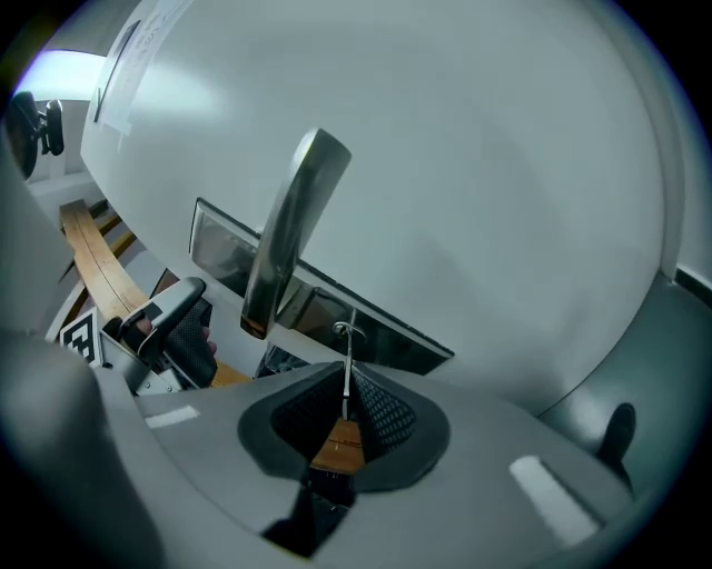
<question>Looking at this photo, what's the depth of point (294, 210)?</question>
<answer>6.2 cm or so.</answer>
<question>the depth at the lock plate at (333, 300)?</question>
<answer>Roughly 14.7 cm.</answer>
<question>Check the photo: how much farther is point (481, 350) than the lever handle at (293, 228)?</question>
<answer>10.8 cm more distance.</answer>
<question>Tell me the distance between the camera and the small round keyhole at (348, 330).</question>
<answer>16.2 cm, roughly.</answer>
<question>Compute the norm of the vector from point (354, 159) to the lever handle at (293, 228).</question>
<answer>I'd say 7.9 cm.</answer>
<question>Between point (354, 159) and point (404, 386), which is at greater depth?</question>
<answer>My answer is point (354, 159).</answer>
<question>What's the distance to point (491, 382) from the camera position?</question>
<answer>It's 21.0 cm away.</answer>
